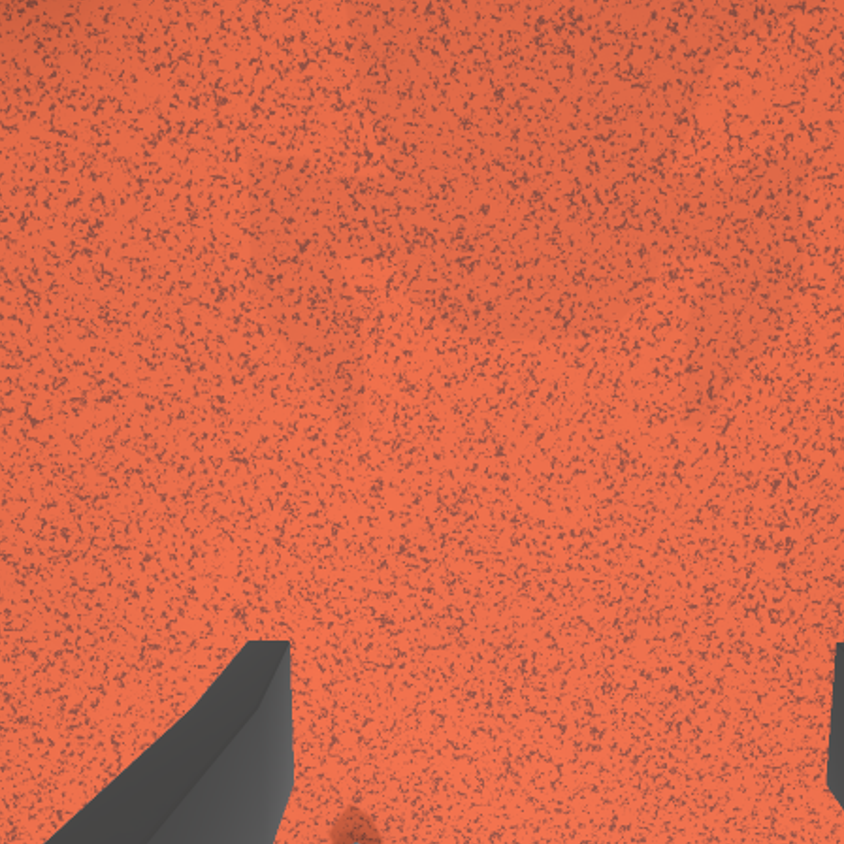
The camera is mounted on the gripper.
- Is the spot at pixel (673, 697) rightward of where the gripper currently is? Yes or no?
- yes
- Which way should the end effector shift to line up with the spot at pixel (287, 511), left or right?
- left
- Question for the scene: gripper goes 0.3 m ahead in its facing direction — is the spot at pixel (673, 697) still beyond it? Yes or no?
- no
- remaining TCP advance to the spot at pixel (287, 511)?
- 0.106 m
